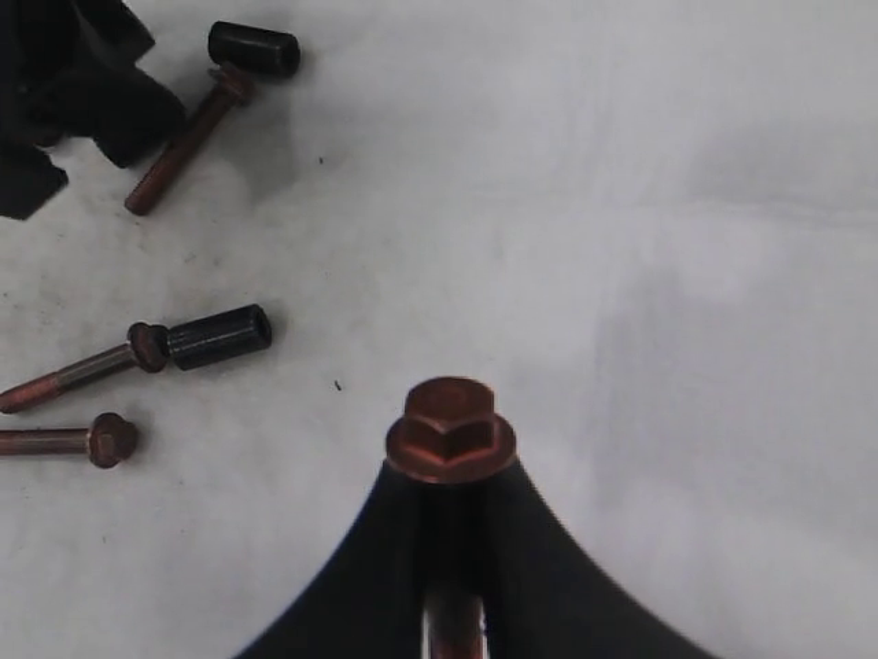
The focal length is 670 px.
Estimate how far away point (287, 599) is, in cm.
24.0
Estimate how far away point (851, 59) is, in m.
0.260
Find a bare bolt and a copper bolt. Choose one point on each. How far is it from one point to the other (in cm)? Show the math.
Bare bolt: at (70, 441), depth ≈ 25.0 cm
Copper bolt: at (450, 429), depth ≈ 9.4 cm
Difference in the image plane ≈ 14.1 cm
Depth difference = 25.0 - 9.4 = 15.6 cm
Straight-line distance = √(difference in the image plane² + depth difference²) = √(14.1² + 15.6²) = 21.0 cm
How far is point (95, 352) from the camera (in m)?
0.269
